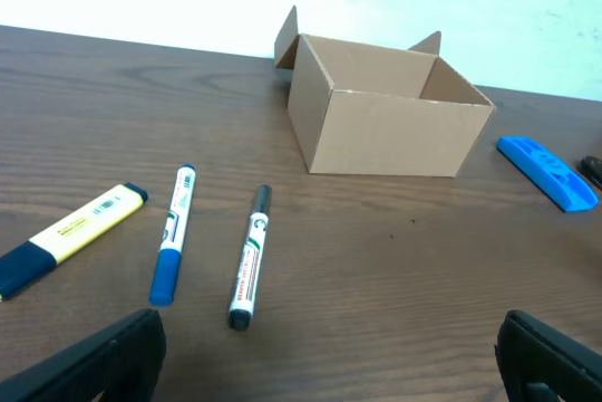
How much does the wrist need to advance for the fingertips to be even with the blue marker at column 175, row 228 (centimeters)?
16.7
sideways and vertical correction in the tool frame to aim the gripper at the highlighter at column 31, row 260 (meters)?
left by 0.189, down by 0.062
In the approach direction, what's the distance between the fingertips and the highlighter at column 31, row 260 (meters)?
0.117
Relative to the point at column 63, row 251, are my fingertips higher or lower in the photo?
lower
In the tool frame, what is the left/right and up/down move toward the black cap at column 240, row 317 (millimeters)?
left by 57, down by 100
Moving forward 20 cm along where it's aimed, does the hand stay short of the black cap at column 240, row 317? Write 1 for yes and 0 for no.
0
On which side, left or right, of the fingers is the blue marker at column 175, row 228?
left
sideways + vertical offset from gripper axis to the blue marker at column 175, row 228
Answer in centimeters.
left by 11.6, down by 6.7
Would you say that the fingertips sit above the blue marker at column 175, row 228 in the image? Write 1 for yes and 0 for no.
0
